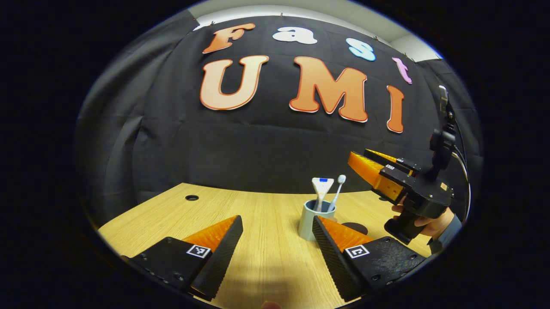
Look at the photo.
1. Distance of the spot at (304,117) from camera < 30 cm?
No.
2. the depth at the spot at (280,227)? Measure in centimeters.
33.8 cm.
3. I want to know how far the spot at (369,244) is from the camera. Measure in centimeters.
6.2 cm.
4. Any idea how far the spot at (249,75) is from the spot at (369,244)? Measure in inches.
26.5 in.
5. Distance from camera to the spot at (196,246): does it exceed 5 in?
No.
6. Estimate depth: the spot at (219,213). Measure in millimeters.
378 mm.
